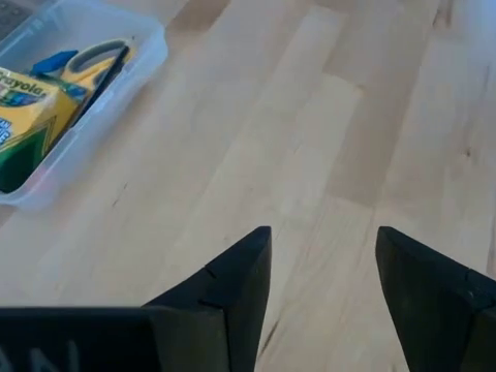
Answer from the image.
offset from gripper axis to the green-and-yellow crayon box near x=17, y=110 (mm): left by 245; up by 23
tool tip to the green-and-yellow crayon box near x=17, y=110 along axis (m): 0.190
